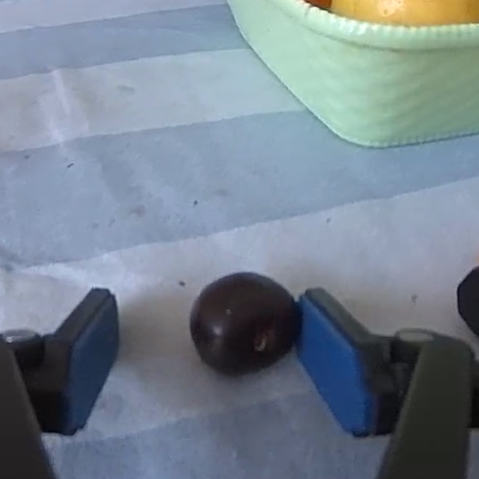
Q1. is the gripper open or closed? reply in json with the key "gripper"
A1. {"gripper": "open"}

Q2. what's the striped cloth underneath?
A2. the green basket and a dark round fruit

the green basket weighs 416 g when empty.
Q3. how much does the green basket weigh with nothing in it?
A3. it weighs 416 g when empty.

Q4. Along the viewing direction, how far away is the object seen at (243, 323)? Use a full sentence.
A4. The object seen at (243, 323) lies at roughly 5.8 in from the camera.

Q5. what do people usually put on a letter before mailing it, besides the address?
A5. a postage stamp

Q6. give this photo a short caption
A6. gripper reaching for a dark fruit

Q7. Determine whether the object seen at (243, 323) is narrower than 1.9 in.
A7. Yes

